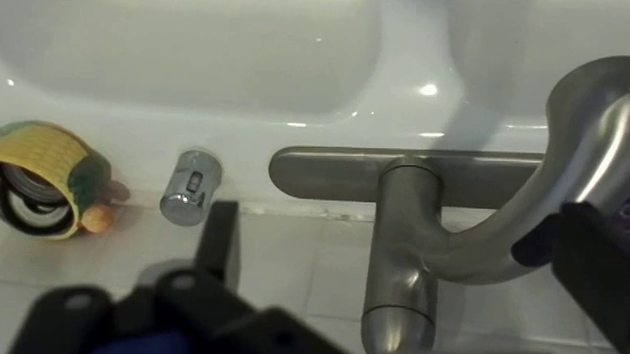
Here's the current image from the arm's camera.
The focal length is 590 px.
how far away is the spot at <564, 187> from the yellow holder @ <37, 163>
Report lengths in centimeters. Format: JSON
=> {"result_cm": 44.0}
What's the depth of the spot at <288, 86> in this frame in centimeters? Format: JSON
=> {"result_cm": 54.7}
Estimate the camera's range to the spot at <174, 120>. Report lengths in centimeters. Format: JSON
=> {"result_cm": 53.8}
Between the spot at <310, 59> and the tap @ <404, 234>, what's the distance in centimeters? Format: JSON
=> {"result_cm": 22.4}
